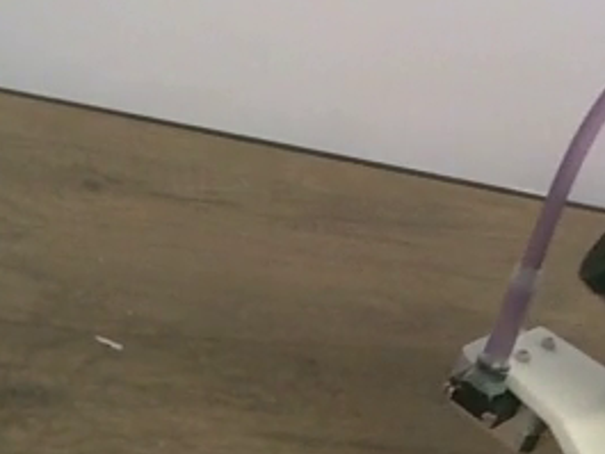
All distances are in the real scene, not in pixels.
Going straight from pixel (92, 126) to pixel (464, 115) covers 32.7 centimetres.
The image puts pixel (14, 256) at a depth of 52.9 centimetres.
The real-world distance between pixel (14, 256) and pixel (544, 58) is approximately 48.3 centimetres.
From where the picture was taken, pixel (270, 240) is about 63.0 centimetres away.
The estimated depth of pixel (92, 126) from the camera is 66.5 centimetres.
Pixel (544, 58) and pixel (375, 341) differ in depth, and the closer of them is pixel (375, 341).
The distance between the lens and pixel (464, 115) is 79.9 centimetres.
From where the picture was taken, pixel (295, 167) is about 71.9 centimetres away.
